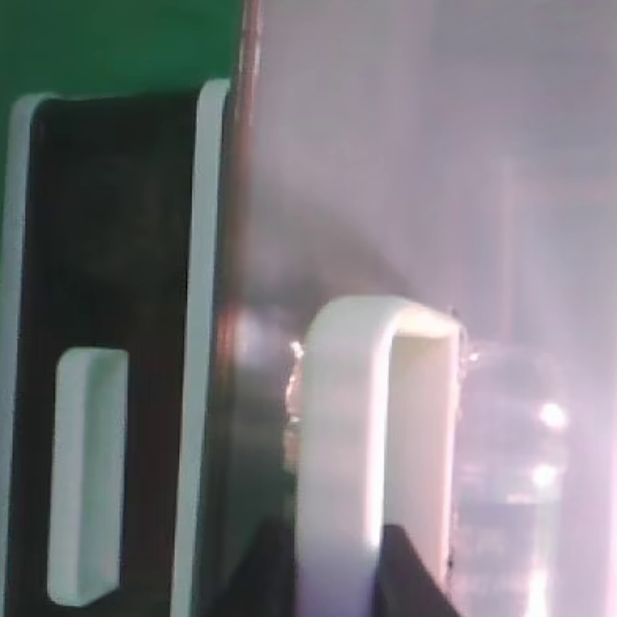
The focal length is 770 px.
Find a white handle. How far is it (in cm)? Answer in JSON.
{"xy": [88, 433], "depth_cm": 26.0}
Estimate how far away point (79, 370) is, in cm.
25.7
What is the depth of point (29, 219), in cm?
29.5
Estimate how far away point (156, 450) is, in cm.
27.4
